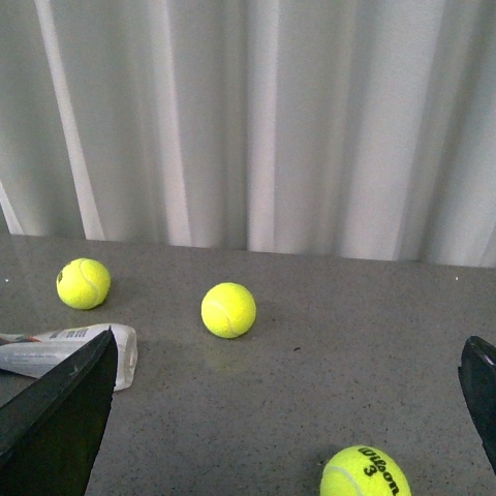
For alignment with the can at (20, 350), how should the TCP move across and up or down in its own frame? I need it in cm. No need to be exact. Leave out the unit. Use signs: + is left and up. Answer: (23, -21)
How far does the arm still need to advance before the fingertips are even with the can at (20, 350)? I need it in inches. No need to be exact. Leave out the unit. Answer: 9
